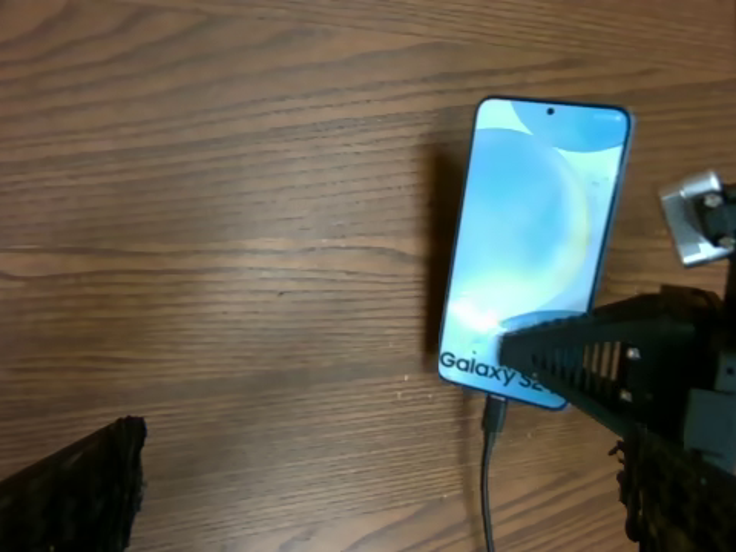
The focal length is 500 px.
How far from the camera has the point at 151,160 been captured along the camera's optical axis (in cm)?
25.7

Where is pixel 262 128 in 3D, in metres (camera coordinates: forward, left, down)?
(0.273, 0.057, -0.080)

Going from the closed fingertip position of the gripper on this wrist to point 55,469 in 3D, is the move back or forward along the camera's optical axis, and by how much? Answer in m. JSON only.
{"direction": "back", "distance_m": 0.020}

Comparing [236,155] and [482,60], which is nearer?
[236,155]

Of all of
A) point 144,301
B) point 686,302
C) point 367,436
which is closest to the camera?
point 686,302

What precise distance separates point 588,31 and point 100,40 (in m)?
0.301

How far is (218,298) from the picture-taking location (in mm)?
267

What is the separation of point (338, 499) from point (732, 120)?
1.328 ft

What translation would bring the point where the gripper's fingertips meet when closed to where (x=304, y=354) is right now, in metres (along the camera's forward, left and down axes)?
(0.185, 0.039, 0.010)

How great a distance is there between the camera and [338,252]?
286 mm

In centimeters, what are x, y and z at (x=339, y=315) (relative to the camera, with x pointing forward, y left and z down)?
(28.6, 1.6, 2.2)

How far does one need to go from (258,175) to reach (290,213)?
0.087ft

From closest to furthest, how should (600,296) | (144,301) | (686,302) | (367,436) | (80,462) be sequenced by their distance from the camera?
(80,462) → (686,302) → (144,301) → (367,436) → (600,296)

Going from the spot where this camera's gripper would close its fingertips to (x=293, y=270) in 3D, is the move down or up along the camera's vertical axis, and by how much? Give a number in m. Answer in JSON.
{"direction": "up", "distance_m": 0.037}

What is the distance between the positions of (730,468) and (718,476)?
0.495 ft

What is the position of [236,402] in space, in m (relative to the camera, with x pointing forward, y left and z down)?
(0.270, 0.070, 0.068)

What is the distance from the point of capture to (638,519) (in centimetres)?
9.2

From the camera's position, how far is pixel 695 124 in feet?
1.198

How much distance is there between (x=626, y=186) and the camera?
1.137ft

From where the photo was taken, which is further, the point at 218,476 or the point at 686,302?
the point at 218,476

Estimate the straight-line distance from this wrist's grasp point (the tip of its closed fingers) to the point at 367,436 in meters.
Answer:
0.205

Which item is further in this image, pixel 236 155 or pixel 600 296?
pixel 600 296

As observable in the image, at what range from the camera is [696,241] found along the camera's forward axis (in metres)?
0.206

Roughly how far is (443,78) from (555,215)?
11.7 centimetres

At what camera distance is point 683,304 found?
0.229 meters

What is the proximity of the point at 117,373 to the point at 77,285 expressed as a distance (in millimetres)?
47

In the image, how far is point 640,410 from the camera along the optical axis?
22.2 cm
